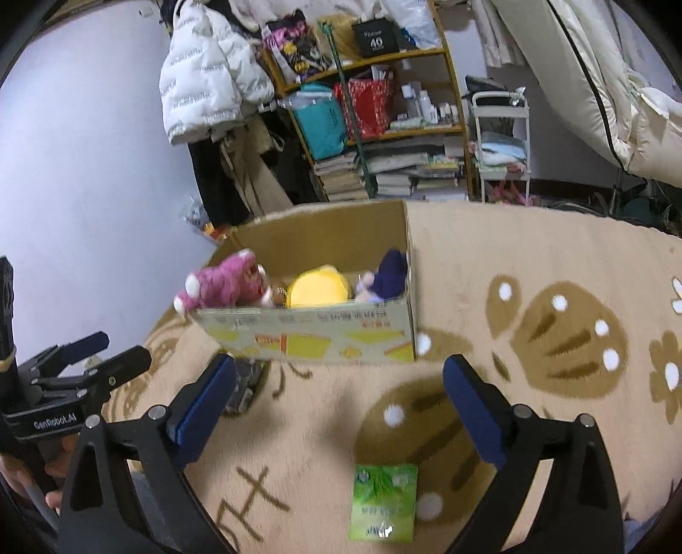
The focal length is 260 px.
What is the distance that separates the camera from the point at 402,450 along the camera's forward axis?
201mm

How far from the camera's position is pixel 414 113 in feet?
2.902

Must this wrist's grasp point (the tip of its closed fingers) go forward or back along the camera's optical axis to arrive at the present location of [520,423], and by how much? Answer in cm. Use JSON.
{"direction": "back", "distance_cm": 7.2}

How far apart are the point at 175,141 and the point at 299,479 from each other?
98.3 cm

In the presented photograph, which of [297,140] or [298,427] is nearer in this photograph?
[298,427]

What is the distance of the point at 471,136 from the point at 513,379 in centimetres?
94.0

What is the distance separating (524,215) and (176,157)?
1.403 metres

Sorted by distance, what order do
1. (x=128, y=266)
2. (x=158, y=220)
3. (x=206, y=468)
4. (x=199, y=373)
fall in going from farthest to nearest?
(x=158, y=220) → (x=128, y=266) → (x=199, y=373) → (x=206, y=468)

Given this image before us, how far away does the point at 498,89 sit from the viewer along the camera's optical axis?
54.0cm

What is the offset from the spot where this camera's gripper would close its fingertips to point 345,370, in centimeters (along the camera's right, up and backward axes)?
(0.5, -6.0, -15.1)

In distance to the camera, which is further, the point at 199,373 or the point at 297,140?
the point at 297,140

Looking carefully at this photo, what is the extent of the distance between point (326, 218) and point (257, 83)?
0.875 m

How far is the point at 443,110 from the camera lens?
82.9cm

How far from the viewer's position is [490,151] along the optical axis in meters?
0.716

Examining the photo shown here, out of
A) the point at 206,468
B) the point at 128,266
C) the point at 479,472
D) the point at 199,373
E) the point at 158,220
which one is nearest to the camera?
the point at 479,472

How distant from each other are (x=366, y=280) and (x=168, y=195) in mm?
1243

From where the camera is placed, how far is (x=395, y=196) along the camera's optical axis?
109.8cm

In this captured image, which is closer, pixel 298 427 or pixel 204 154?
pixel 298 427

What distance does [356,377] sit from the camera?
0.270 m

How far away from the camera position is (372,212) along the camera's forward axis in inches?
11.54

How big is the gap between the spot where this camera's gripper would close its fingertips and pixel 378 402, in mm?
146

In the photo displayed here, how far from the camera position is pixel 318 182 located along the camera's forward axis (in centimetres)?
115.6

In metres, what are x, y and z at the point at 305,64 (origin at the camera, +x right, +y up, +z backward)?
(-0.135, 0.867, -0.771)

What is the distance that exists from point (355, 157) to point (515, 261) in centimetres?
88.8

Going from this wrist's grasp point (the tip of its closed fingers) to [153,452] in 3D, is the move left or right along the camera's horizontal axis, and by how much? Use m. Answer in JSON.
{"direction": "left", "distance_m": 0.052}

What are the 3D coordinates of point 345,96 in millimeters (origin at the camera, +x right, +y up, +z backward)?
(21, 698, -807)

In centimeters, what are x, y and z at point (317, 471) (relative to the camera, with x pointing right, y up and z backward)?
(-2.1, -18.2, -20.7)
